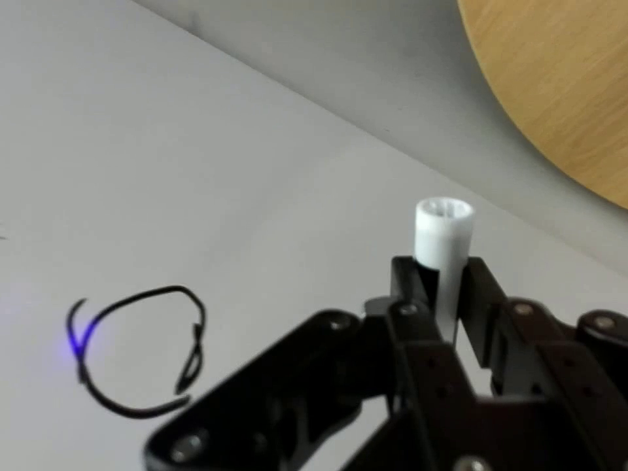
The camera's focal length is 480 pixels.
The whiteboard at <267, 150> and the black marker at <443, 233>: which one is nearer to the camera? The black marker is closer to the camera.
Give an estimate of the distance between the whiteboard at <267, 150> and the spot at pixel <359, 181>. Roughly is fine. Straight line: 9 cm.
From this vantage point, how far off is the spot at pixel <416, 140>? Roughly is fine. Roughly 56 cm.
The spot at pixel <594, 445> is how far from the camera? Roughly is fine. Approximately 7 cm.
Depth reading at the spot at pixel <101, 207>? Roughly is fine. 34 cm or so.
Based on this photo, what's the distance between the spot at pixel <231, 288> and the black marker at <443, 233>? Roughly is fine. Looks like 21 cm.
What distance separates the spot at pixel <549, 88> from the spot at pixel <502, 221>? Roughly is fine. I get 16 cm.
